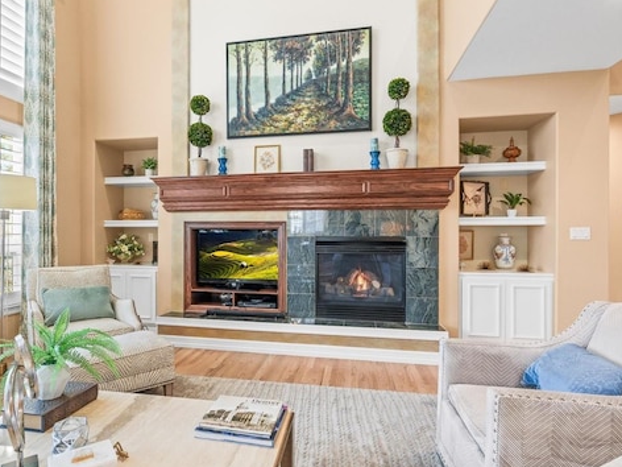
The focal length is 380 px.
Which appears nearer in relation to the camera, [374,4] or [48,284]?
[48,284]

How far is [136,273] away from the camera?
438 centimetres

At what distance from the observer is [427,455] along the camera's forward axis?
7.00 feet

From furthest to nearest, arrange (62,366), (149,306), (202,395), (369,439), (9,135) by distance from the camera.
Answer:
1. (149,306)
2. (9,135)
3. (202,395)
4. (369,439)
5. (62,366)

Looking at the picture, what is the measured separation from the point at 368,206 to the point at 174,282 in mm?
2339

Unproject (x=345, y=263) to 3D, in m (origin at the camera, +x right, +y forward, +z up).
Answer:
(0.36, 4.15, -0.31)

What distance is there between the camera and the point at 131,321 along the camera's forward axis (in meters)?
3.04

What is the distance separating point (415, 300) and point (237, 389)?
202 centimetres

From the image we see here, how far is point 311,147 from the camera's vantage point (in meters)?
4.17

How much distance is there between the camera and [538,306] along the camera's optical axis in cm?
395

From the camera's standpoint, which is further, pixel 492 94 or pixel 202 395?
pixel 492 94

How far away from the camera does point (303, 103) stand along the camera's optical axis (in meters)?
4.18

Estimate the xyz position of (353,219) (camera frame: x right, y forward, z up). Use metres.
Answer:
(0.43, 4.04, 0.15)

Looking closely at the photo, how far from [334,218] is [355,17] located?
2.15 m

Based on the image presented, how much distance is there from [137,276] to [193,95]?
2223 mm

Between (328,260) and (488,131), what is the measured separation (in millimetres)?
2300

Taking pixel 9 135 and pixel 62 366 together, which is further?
pixel 9 135

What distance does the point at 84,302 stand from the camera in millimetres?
2960

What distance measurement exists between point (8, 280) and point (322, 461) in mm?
3431

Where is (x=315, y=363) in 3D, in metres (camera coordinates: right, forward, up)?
(0.03, 3.63, -1.21)

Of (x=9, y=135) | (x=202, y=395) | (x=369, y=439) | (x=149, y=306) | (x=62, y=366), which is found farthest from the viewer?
(x=149, y=306)

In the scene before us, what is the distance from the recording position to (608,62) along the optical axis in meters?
3.66

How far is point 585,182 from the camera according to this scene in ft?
12.7
